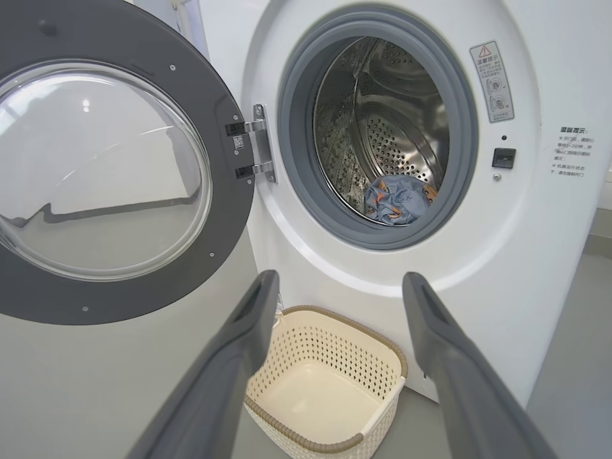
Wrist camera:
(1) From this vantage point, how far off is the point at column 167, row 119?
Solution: 0.445 m
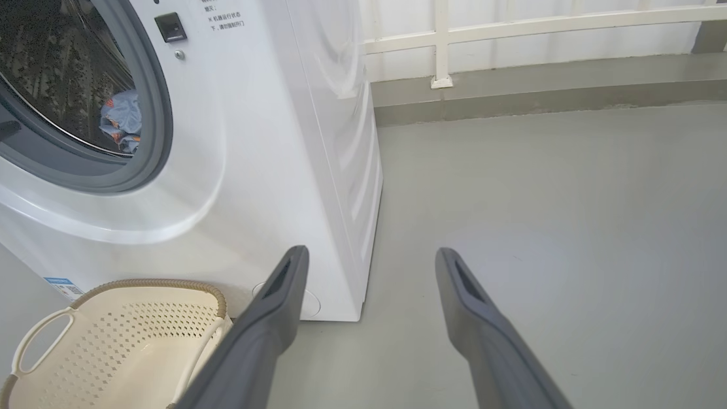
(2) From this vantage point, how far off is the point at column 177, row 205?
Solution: 0.406 m
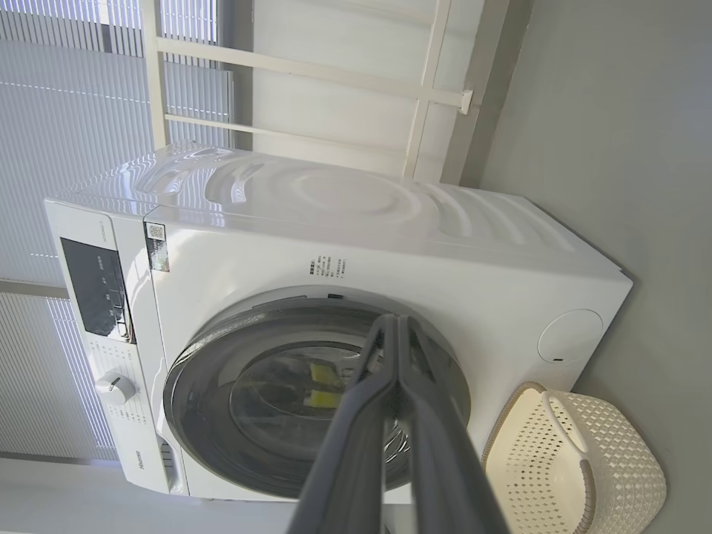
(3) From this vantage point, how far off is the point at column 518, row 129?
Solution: 0.923 m
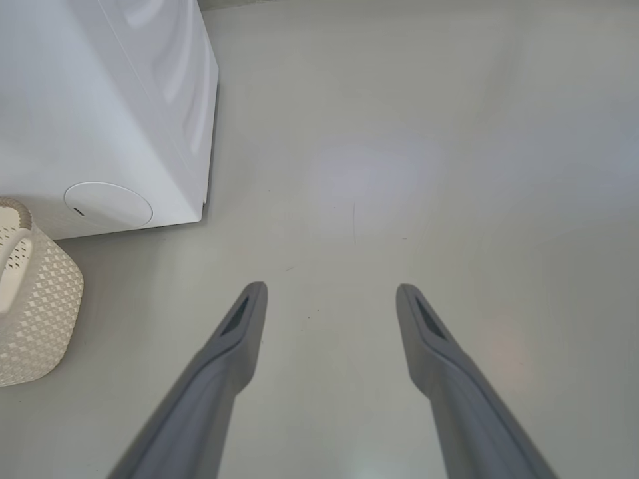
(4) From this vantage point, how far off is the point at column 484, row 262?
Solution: 0.438 m
